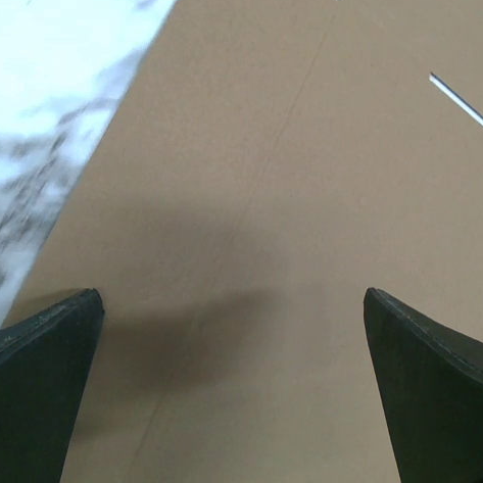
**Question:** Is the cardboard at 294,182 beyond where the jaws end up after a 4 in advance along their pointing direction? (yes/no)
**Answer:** No.

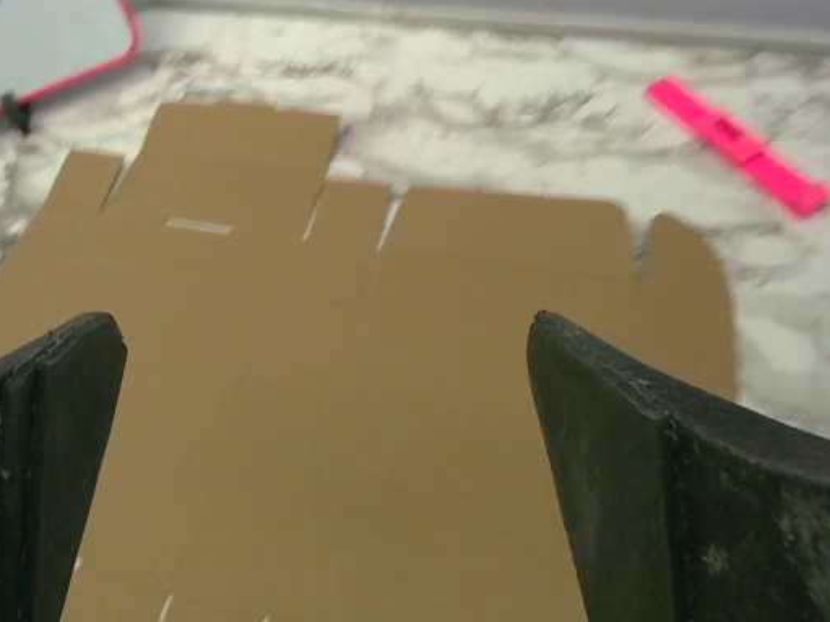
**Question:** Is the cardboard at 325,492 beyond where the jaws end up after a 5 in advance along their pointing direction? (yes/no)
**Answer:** No.

